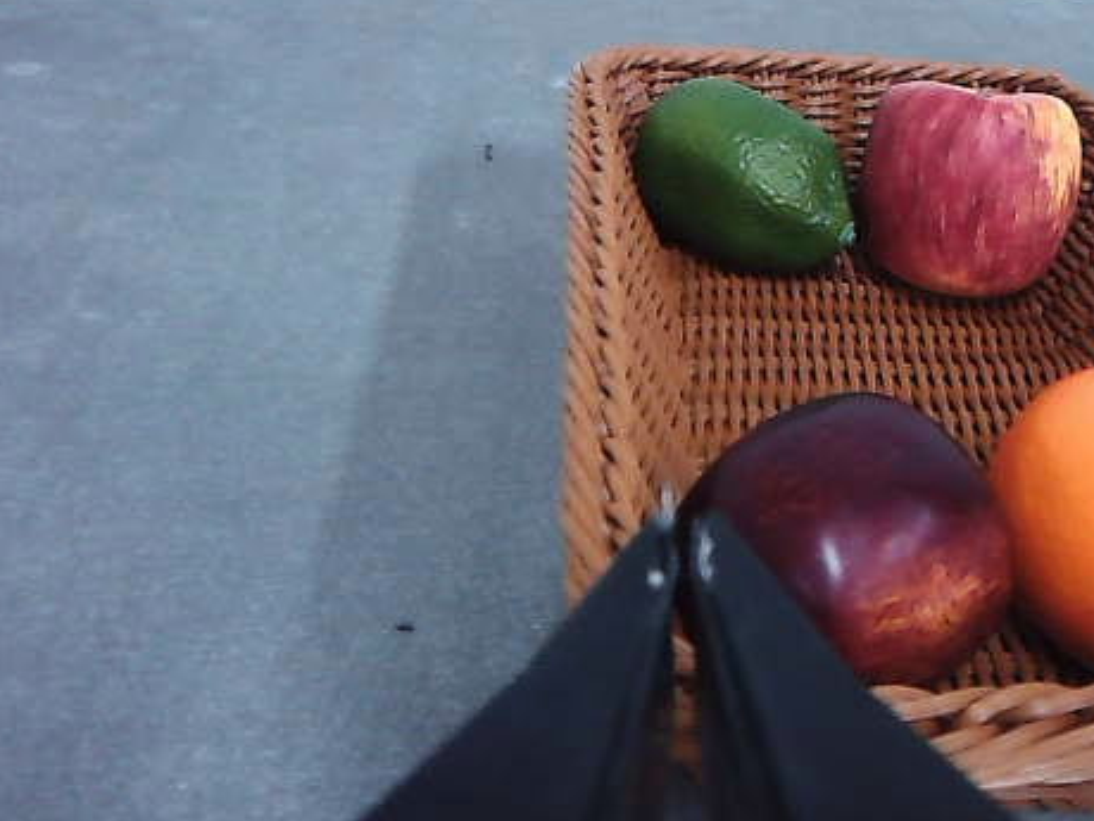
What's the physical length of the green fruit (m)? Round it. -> Approximately 0.08 m
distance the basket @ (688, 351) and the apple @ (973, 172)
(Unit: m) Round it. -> Approximately 0.10 m
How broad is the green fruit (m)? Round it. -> Approximately 0.06 m
